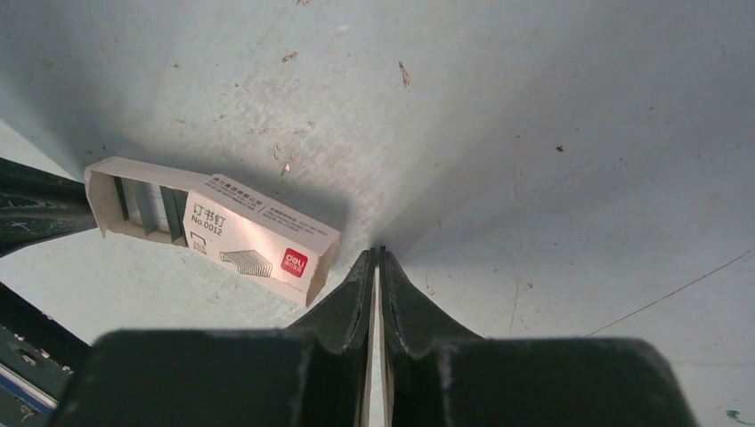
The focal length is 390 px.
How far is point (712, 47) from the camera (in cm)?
9.9
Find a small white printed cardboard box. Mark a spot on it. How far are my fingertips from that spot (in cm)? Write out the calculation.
Where the fingertips would meet: at (376, 257), depth ≈ 14.9 cm
Small white printed cardboard box: at (242, 229), depth ≈ 13.4 cm
Forward = object depth - fingertip depth = 13.4 - 14.9 = -1.5 cm
Right of the fingertips ≈ -4.6 cm
Down from the fingertips ≈ -1.1 cm
Straight-line distance = √(forward² + right² + down²) = √((-1.5)² + (-4.6)² + (-1.1)²) = 5.0 cm
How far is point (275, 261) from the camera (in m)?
0.136
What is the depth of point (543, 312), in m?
0.148
